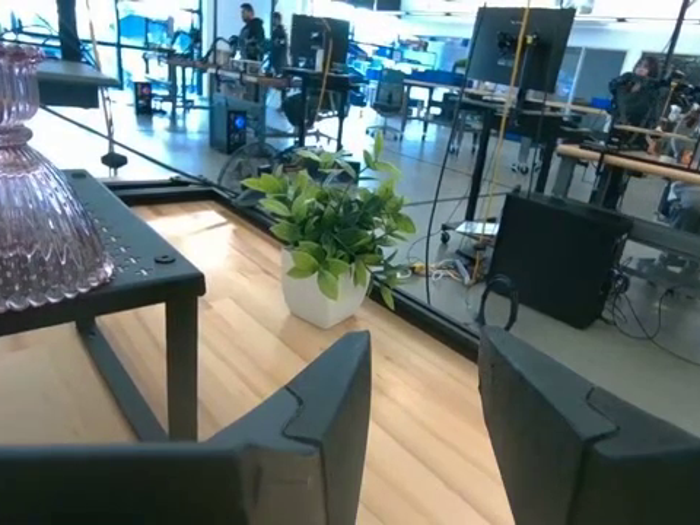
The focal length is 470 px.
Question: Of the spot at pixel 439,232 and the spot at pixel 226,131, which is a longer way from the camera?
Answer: the spot at pixel 226,131

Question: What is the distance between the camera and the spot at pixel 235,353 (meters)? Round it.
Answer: 0.4 m

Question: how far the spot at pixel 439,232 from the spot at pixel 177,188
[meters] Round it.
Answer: 2.7 m

